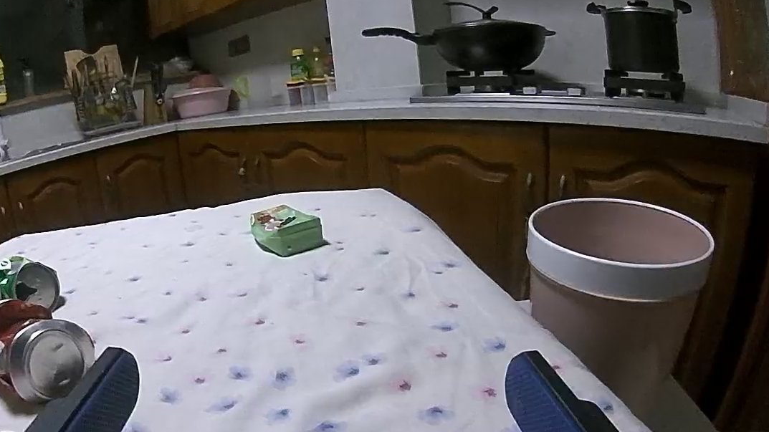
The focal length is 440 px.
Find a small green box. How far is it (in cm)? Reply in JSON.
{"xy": [286, 230], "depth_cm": 46.6}
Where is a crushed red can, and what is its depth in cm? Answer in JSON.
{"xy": [34, 350], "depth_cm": 23.2}
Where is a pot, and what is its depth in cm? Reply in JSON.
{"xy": [641, 38], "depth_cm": 76.3}
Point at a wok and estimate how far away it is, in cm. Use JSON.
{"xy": [489, 38], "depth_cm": 100.8}
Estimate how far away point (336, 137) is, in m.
1.167
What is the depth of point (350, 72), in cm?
144.0
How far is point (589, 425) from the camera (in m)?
0.070
